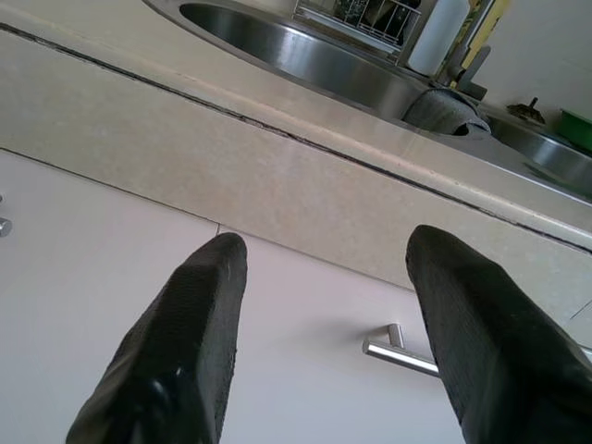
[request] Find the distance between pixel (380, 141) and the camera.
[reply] That's 8.7 inches.
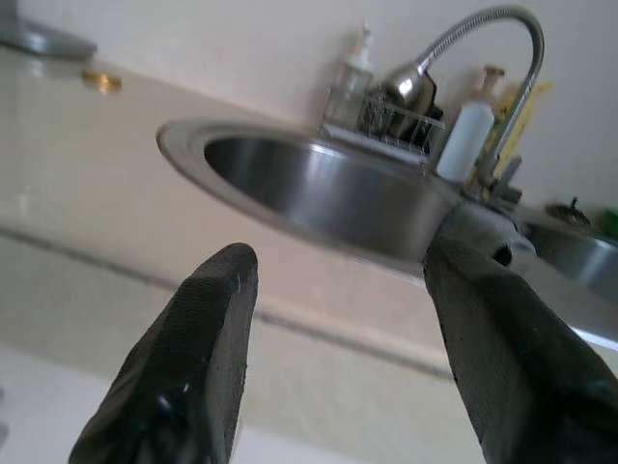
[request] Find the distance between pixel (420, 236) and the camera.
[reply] That's 23.7 inches.
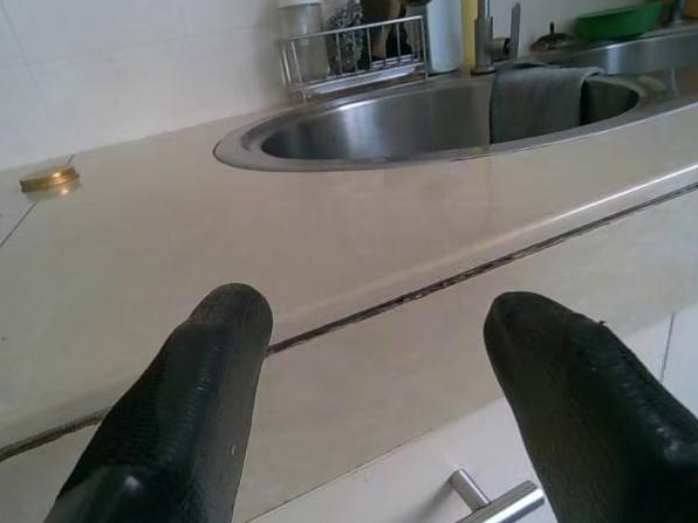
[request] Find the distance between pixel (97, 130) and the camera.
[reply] That's 24.0 inches.
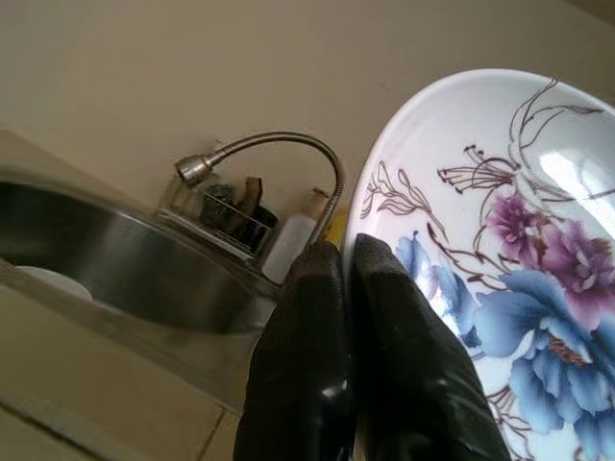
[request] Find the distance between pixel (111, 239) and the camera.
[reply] That's 25.0 inches.
